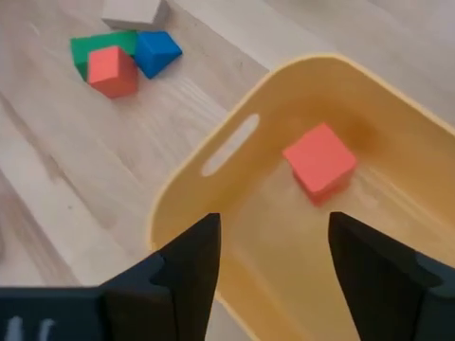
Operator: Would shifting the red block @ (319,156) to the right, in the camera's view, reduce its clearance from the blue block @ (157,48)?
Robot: no
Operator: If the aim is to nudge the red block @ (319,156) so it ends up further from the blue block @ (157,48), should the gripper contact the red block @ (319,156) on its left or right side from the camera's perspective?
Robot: left
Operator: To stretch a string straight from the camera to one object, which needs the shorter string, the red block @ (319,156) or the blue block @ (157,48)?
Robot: the red block
